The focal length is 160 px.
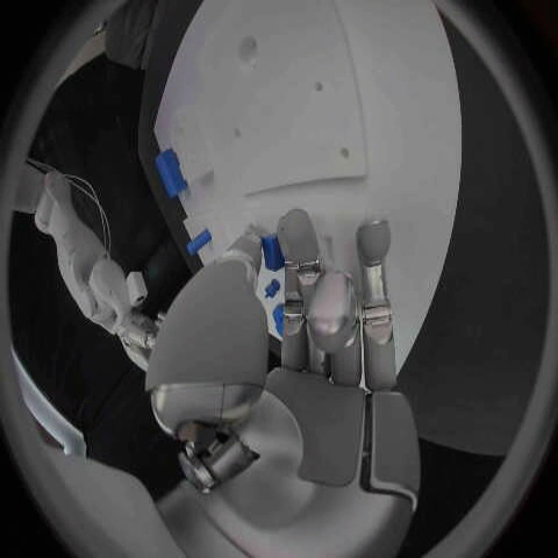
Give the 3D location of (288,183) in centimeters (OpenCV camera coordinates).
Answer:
(0.5, -5.5, 10.5)

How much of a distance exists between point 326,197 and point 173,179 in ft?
0.742

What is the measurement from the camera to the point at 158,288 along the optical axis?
1032mm

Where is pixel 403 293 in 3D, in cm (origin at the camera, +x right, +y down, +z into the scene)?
(9.0, 0.8, 9.7)

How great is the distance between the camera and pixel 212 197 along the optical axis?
0.612 ft

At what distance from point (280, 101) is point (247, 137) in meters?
0.038

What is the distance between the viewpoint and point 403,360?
12.8 centimetres

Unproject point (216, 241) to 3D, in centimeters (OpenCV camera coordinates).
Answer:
(-9.4, -4.6, 22.1)

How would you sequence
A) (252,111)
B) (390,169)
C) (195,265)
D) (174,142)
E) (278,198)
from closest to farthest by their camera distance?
1. (390,169)
2. (252,111)
3. (278,198)
4. (174,142)
5. (195,265)

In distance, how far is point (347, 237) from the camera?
0.100 m

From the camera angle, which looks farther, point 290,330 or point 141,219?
point 141,219

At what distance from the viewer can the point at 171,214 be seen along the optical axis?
0.400 m

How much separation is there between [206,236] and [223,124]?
0.428 ft

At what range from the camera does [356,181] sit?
0.276 ft

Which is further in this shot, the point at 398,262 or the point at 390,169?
the point at 398,262

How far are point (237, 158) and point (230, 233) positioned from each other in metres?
0.092

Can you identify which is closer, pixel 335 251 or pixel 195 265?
pixel 335 251

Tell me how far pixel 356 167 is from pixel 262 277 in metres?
0.160

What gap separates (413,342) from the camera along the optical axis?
110mm

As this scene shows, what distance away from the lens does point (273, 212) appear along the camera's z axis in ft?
0.446

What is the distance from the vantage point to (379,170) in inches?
2.86

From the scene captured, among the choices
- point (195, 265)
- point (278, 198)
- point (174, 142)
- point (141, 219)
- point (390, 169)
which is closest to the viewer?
point (390, 169)
